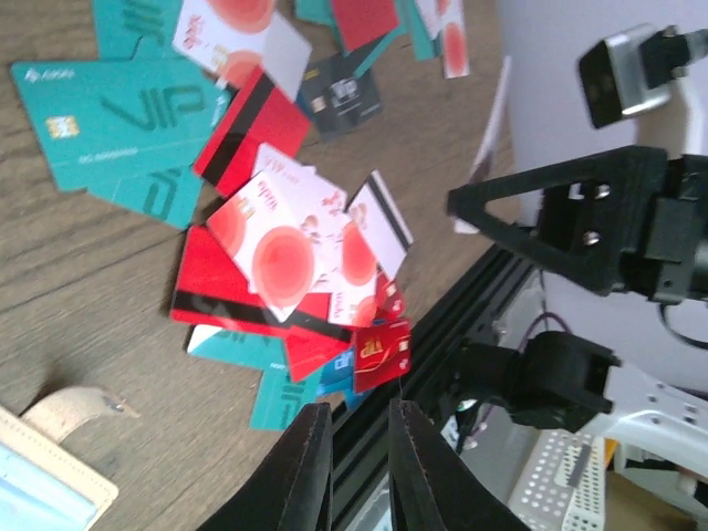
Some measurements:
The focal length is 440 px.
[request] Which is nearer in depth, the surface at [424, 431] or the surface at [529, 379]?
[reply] The surface at [424, 431] is nearer.
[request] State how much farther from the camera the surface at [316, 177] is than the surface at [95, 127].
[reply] The surface at [316, 177] is 4.3 inches farther back.
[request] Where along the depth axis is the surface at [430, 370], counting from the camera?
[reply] Approximately 17.7 inches.
